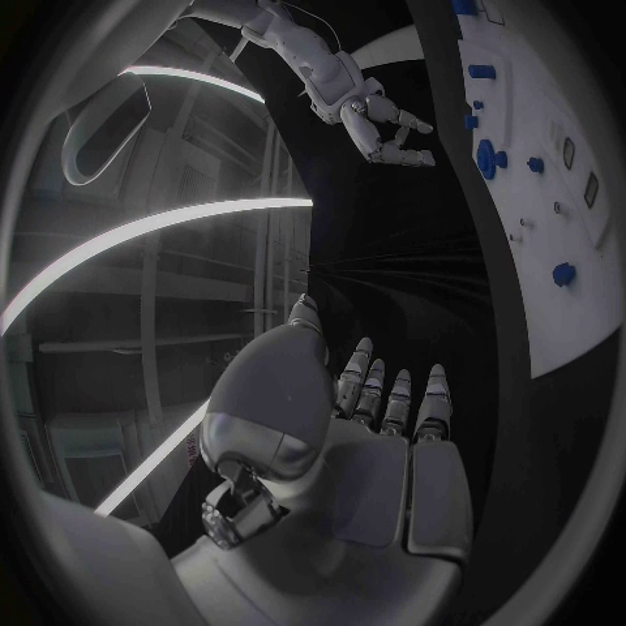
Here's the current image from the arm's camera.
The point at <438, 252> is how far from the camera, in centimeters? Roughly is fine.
93 cm
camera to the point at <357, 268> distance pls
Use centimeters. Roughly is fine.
126 cm
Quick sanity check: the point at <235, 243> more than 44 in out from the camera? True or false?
true
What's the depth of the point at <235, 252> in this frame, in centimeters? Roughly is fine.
221 cm
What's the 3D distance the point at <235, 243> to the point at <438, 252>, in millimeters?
2331 mm
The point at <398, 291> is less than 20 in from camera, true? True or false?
false
